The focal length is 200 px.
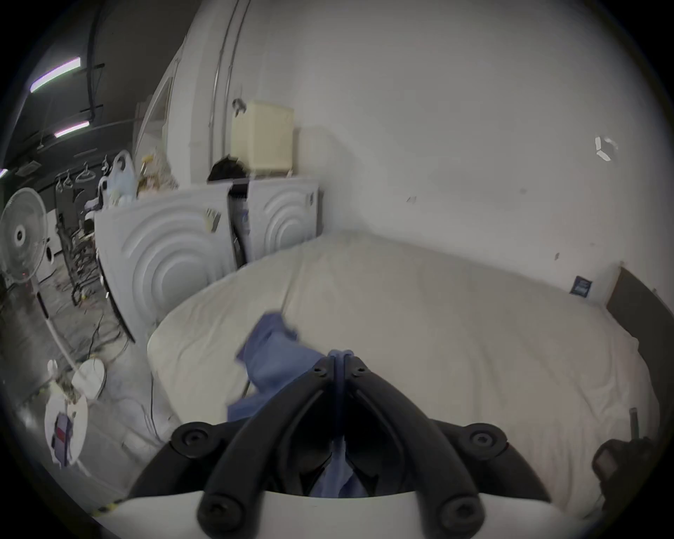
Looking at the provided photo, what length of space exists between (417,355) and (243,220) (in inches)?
34.87

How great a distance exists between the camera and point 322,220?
1471 millimetres

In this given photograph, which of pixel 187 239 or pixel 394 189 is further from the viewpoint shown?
pixel 394 189

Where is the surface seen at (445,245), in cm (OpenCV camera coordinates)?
(63.7, -14.7, 106.0)

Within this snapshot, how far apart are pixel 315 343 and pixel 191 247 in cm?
60.5

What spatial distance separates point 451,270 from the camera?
803 millimetres

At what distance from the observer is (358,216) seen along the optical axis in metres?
1.30

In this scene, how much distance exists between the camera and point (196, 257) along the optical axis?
66.2 cm

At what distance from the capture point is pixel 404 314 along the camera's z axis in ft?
1.71

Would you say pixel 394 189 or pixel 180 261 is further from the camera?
pixel 394 189

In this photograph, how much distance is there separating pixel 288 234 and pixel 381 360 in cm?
90.8

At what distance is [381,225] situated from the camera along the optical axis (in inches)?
48.86

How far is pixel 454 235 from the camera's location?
3.329 feet

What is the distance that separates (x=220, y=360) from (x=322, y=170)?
1335mm

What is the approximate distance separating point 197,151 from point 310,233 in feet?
3.83

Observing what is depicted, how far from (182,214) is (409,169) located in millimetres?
1146

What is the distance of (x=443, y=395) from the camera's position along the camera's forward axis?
0.986ft

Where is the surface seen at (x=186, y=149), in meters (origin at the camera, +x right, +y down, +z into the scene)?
(-1.172, -0.942, 1.074)

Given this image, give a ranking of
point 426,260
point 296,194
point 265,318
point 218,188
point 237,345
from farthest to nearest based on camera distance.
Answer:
point 296,194 > point 426,260 > point 218,188 > point 265,318 > point 237,345

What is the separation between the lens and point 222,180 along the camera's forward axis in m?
0.92

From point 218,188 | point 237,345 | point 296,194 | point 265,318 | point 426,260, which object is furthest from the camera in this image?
point 296,194

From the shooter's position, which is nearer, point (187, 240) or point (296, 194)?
point (187, 240)

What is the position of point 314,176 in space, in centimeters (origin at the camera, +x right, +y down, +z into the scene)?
(-16.8, -69.3, 136.8)
